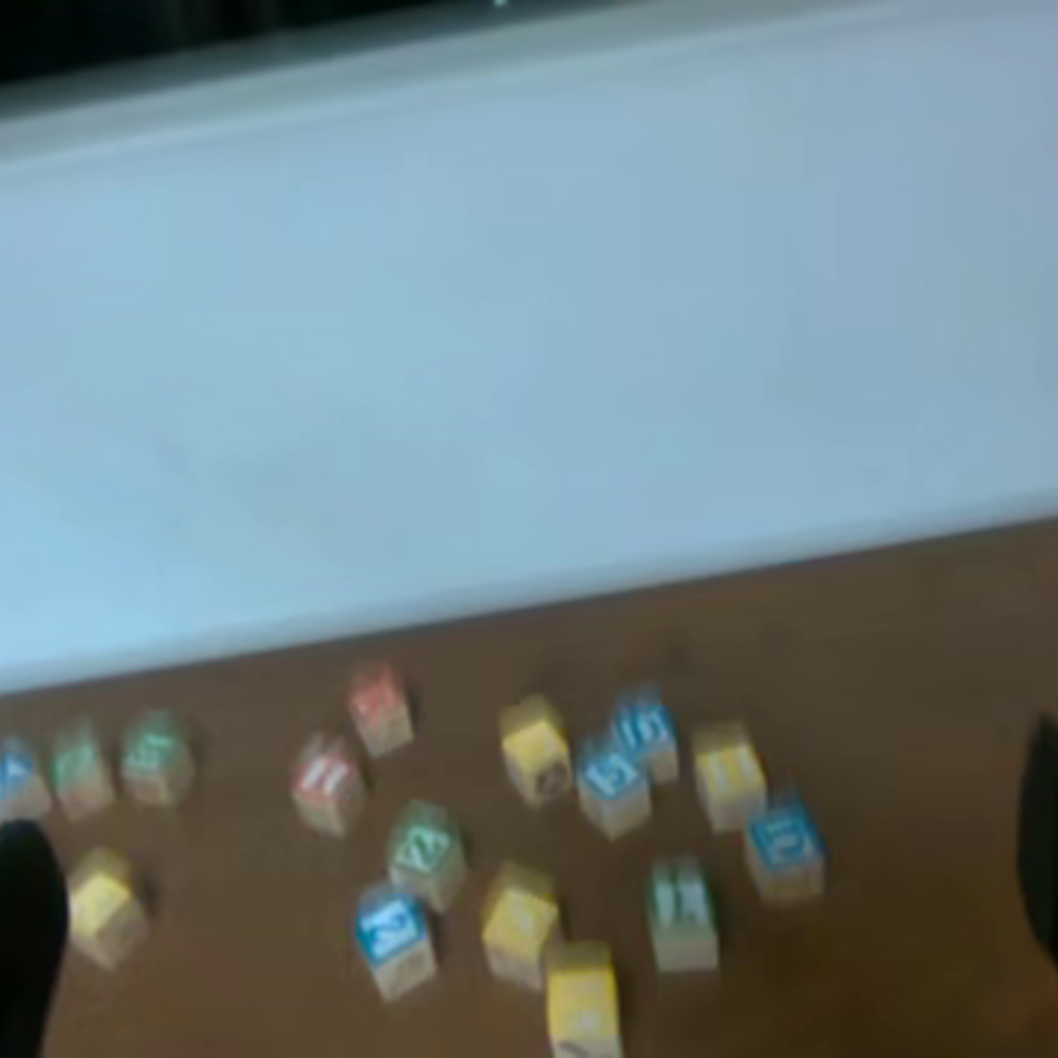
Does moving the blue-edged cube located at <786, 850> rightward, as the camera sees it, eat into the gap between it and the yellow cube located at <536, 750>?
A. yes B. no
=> B
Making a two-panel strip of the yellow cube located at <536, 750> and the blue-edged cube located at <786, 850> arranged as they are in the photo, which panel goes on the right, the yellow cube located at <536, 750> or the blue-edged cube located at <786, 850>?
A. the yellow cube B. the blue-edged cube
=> B
